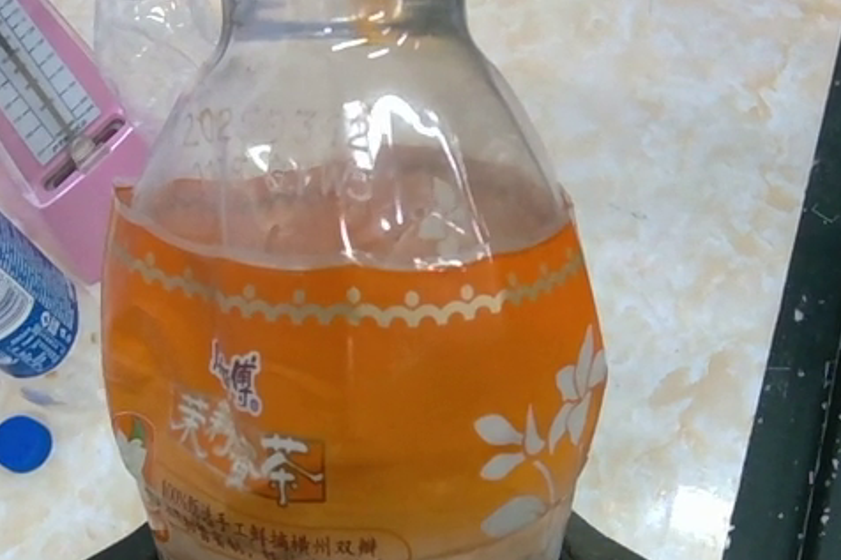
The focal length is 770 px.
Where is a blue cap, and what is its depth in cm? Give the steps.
Pixel: (23, 437)
Edge pixels: (8, 469), (33, 418)
Apparent span = √((33 - 8)² + (469 - 418)²) = 57 px
Actual span ≈ 3.0 cm
Depth = focal length × actual span / apparent span = 770 × 3.0 / 57 = 40.5 cm
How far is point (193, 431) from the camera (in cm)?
8.0
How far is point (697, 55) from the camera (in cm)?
47.6
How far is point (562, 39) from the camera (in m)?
0.489
